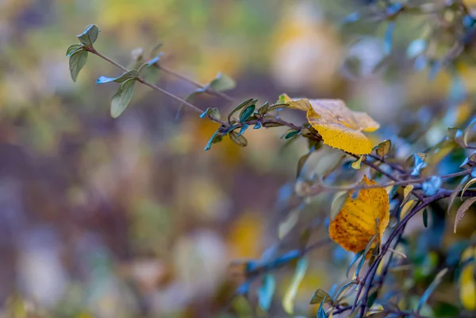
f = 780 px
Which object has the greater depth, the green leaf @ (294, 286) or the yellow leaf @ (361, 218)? the green leaf
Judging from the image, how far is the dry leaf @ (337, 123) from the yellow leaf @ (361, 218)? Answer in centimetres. Estimated: 4.5 cm.
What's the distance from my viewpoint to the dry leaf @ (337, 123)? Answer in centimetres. Roughly 35.9 cm from the viewpoint.
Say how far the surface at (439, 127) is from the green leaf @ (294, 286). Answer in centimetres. Looks like 16.2 cm.
